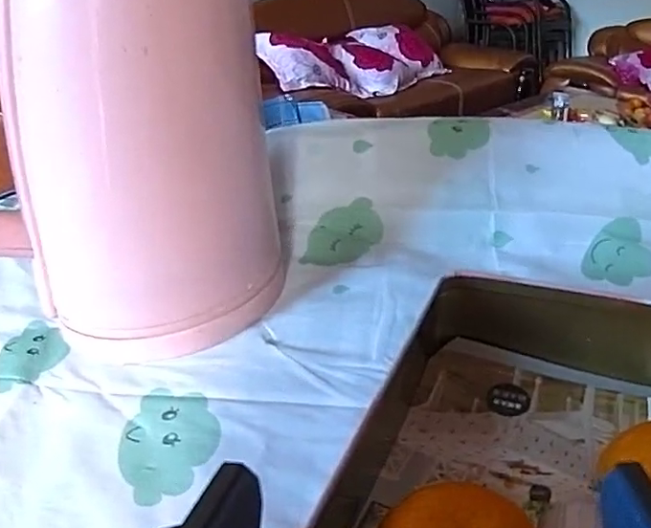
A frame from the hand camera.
[request] Of the surface at (311, 485) and the surface at (479, 108), which lies nearer to the camera?
[reply] surface at (311, 485)
[request] What's the range from the camera to the surface at (278, 113)? Give it in centimeters. Round it. Number only.
[reply] 155
[request] What's the range from the camera to the surface at (524, 54)? Give it in centimeters. Round it. Number only.
[reply] 336
